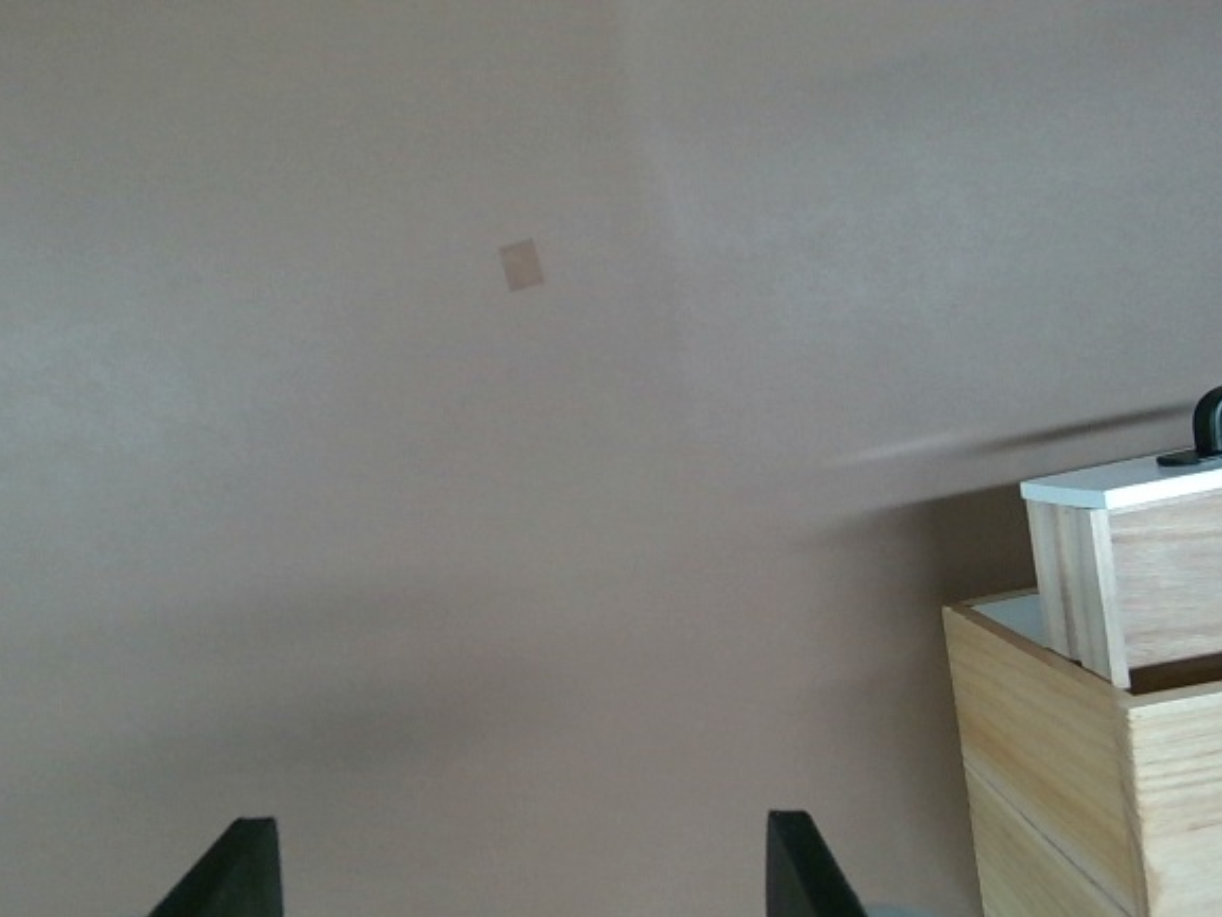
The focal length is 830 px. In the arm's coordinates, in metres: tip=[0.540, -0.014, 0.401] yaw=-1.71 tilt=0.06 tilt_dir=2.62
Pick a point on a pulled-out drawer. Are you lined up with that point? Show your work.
Pulled-out drawer: pixel (1146, 563)
Where the gripper would land: (578, 523)
Error right in the image ≈ 0.308 m
Error up in the image ≈ -0.005 m
Image right, in the arm's axes = (cos(yaw), sin(yaw)) = (cos(-1.71), sin(-1.71)) = (-0.139, -0.990)
Image up, in the arm's axes = (-sin(yaw), cos(yaw)) = (0.990, -0.139)
Move = error right × image right + error up × image up = 0.308 × (-0.139, -0.990) + (-0.005) × (0.990, -0.139) = (-0.048, -0.304) m
Target = tip + move = (0.540, -0.014) + (-0.048, -0.304) = (0.492, -0.318) m
Distance to move = √((-0.048)² + (-0.304)²) = 0.308 m
Lined up (within 0.02 m)? 0.308 ≥ 0.02, so no
